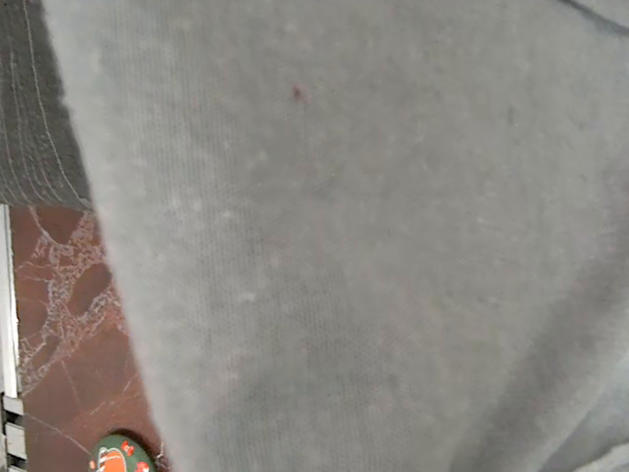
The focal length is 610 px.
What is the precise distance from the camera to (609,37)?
179 millimetres

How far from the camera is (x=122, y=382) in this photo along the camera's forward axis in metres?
0.34

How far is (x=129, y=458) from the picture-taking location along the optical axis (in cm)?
34.1

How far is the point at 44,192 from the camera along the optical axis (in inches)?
11.20

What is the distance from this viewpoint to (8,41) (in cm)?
26.4
